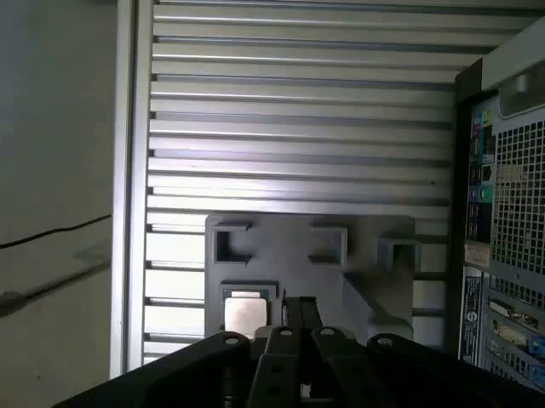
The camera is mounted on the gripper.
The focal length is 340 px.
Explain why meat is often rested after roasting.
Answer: Resting lets the juices settle back through the meat so that fewer run out when it is carved.
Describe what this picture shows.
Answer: A black gripper reaches over a grey plate with slots and a small silver square piece, on a ridged metal surface beside the back of a computer.
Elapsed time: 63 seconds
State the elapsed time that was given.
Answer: 63 seconds
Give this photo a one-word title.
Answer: Workbench
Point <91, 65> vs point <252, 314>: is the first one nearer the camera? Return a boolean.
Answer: False
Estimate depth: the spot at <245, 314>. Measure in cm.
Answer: 33.7 cm.
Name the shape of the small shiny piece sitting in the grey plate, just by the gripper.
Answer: Square with rounded corners
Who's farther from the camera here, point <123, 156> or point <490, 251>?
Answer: Point <123, 156>.
